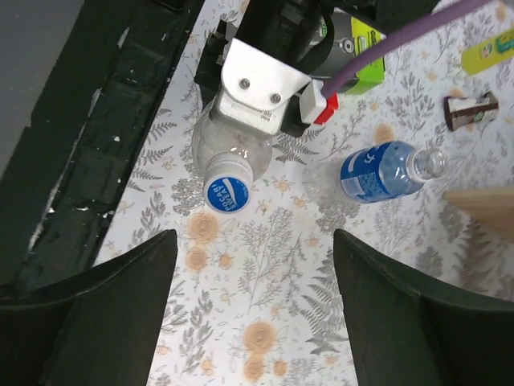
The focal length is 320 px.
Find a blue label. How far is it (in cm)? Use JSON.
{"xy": [227, 193], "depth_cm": 18.6}
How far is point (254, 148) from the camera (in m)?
0.21
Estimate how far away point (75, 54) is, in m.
0.38
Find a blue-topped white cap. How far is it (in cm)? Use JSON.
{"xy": [229, 174], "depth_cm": 18.1}
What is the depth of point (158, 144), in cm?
40.4
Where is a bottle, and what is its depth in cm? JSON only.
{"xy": [388, 170], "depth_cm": 30.8}
